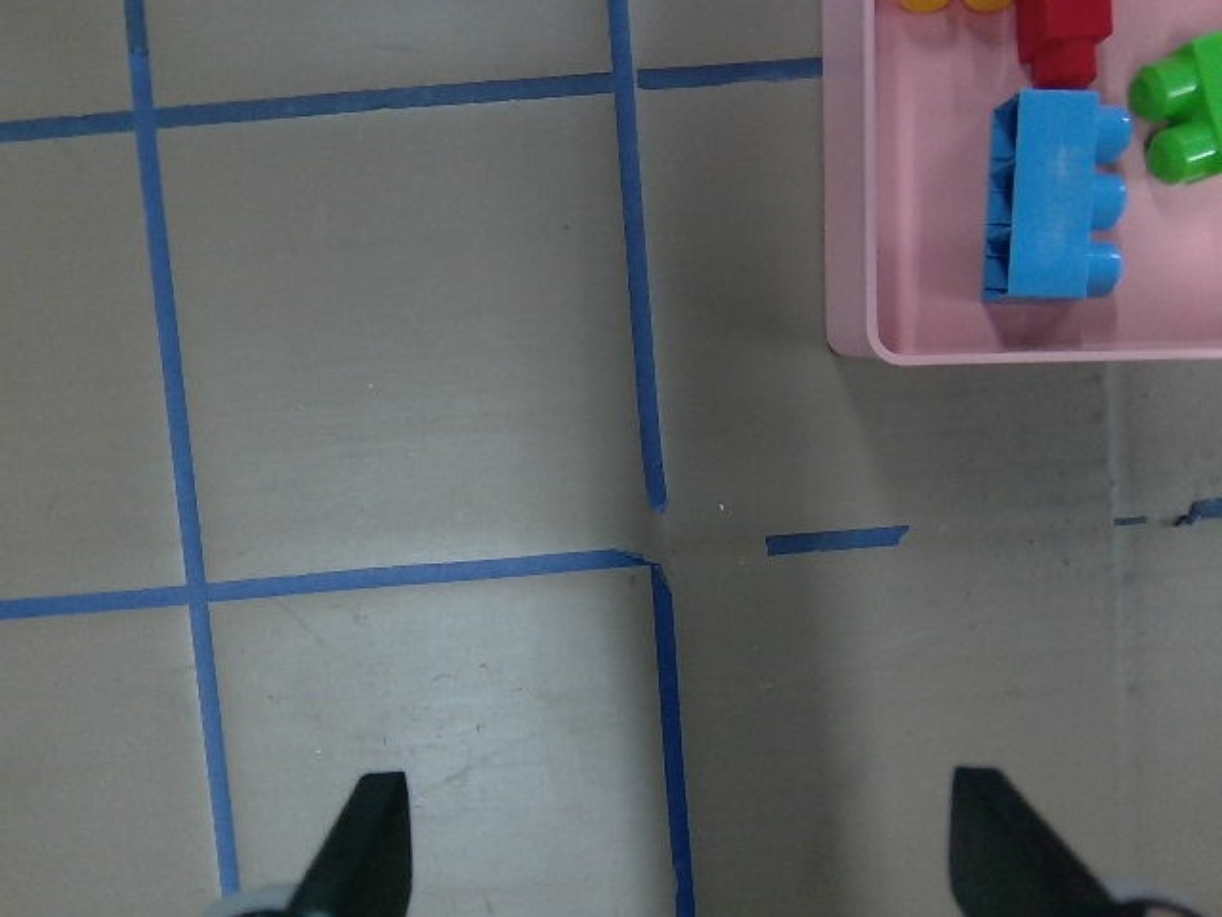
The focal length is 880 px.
Next: overall length of the blue block located at 1054,134. Measure in metres.
Answer: Roughly 0.097 metres at its longest.
